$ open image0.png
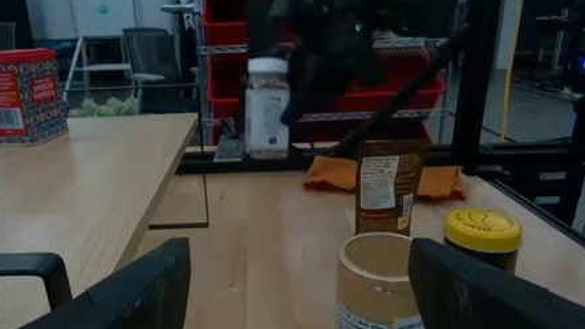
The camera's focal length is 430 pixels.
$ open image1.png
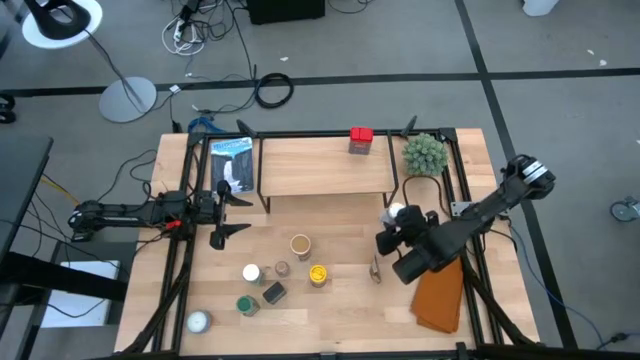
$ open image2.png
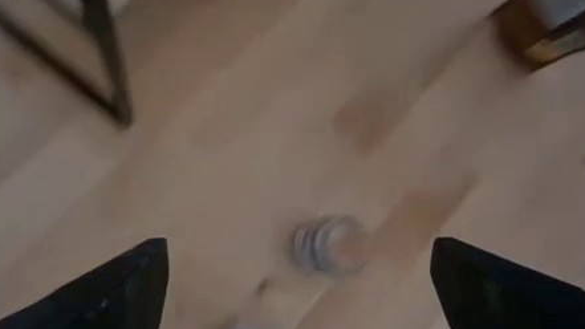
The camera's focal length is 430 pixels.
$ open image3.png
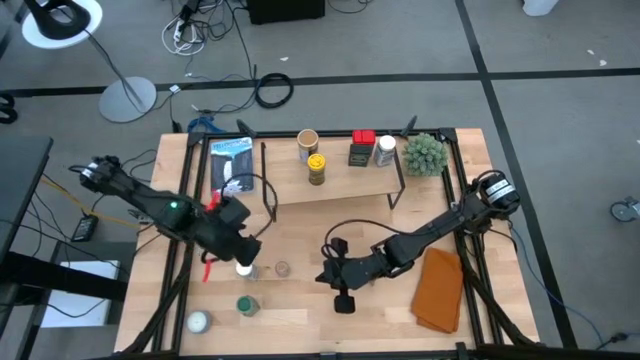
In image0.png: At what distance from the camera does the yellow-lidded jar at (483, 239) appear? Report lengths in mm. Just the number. 296
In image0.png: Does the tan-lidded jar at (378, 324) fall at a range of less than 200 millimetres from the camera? no
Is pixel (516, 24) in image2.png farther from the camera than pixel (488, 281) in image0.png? yes
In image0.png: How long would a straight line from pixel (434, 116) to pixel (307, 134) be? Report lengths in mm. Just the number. 651
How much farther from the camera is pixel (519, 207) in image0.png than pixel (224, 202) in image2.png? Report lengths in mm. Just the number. 290
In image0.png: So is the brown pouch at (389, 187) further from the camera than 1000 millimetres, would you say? no
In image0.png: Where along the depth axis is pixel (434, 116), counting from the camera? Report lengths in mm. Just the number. 2209
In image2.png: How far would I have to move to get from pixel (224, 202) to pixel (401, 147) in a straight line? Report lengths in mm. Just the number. 155
